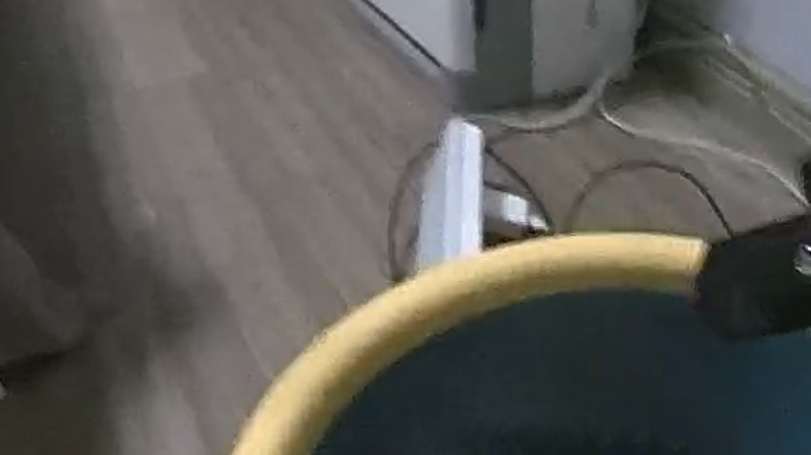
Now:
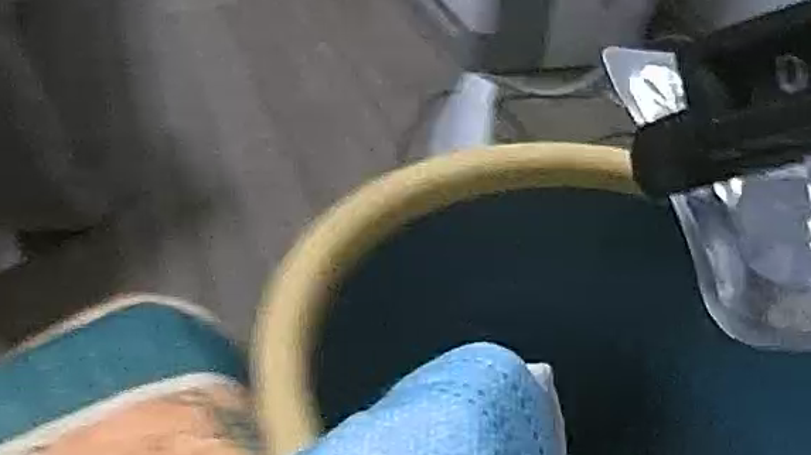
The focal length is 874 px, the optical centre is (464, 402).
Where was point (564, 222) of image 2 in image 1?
[568, 330]
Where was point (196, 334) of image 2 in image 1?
out of view
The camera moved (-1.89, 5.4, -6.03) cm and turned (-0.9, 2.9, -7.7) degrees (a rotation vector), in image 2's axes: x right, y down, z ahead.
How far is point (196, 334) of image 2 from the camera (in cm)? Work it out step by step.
Same point in image 1: out of view, so can't triangulate
Estimated depth ≈ 33.6 cm
